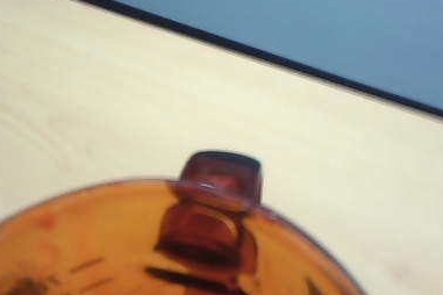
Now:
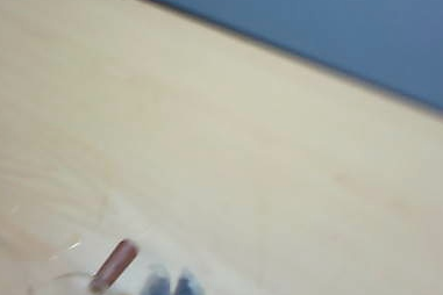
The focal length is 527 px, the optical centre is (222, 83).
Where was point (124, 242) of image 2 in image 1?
out of view
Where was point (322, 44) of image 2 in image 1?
[322, 45]
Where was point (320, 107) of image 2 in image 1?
[348, 147]
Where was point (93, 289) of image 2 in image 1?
out of view
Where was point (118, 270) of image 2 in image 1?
out of view
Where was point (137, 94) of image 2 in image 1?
[62, 145]
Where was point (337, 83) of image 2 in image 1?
[368, 105]
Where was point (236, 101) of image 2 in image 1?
[218, 146]
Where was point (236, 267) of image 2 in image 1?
out of view
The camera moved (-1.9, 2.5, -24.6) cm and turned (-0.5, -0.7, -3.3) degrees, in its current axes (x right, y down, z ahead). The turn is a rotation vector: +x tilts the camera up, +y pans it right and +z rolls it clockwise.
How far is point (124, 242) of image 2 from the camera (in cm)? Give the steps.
Match in image 1: out of view, so can't triangulate
Estimated depth ≈ 44.1 cm
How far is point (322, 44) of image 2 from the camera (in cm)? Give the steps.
Match in image 1: (322, 45)
Lens distortion: small
Without the rotation = (322, 45) rotated by (0.5, 0.7, 3.3) degrees = (331, 46)
Shift in x = 331 - 322 = 9 px, too small to triangulate
Estimated depth ≈ 199.8 cm
